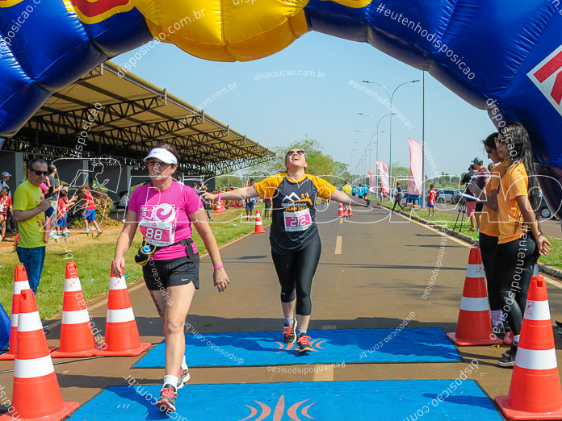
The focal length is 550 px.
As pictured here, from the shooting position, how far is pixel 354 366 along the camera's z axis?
494cm

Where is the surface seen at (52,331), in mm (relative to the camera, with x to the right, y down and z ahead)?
(-2741, 1459, 6590)

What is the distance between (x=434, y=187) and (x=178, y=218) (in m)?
28.0

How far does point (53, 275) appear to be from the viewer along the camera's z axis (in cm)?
1033

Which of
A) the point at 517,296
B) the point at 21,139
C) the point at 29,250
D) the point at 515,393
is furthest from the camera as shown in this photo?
the point at 21,139

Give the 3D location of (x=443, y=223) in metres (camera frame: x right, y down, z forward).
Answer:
(6.61, 0.51, 22.00)

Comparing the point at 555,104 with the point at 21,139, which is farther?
the point at 21,139

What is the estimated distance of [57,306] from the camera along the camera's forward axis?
773 centimetres

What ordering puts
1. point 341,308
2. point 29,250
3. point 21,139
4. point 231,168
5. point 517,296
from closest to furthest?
point 517,296
point 29,250
point 341,308
point 21,139
point 231,168

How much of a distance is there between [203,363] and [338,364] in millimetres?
1280

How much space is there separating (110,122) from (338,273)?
17.5m

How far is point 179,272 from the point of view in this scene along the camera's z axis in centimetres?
425

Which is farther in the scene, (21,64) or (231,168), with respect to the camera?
(231,168)

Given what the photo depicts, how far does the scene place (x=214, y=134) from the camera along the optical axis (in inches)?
1105

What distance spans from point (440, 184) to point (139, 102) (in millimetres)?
28181

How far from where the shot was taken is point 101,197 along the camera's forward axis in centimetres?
2168

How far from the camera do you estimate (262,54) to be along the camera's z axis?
5.79 metres

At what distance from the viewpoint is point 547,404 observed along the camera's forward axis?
12.1 feet

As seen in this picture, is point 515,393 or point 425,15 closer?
point 515,393

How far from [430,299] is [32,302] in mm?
5482

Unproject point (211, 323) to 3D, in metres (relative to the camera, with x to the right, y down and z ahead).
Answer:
(-0.86, 1.43, 6.84)

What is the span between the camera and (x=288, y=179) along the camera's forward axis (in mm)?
5485

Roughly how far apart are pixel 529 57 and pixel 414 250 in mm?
9453
